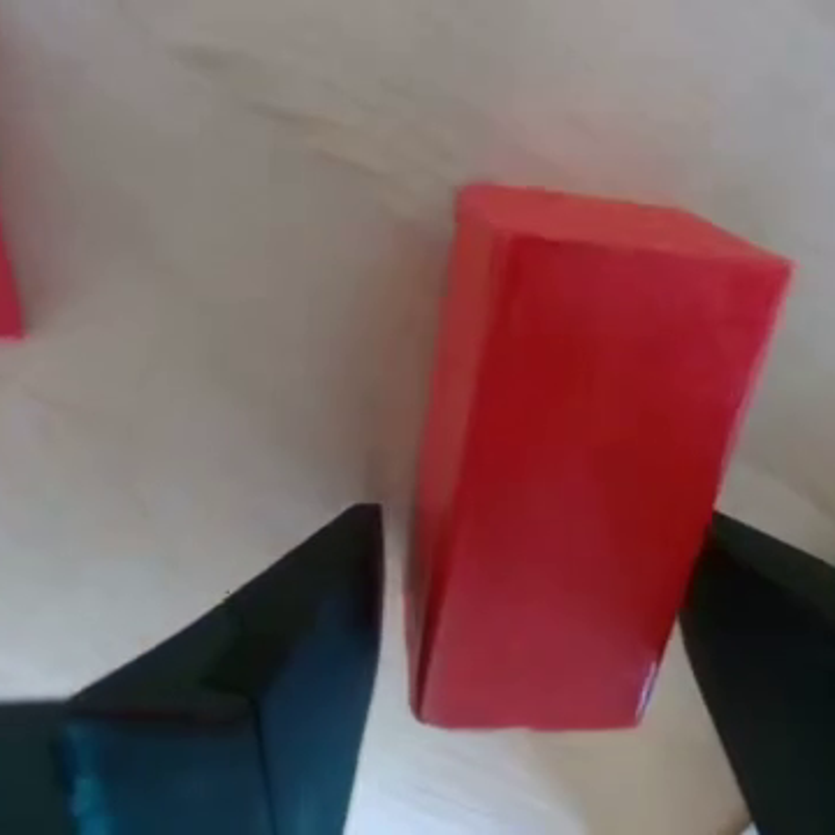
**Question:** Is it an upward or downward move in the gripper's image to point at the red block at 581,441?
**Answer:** Up

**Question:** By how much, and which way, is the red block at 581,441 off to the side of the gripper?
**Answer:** Right by 3 millimeters

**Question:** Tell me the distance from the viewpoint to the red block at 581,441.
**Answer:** 78 millimeters

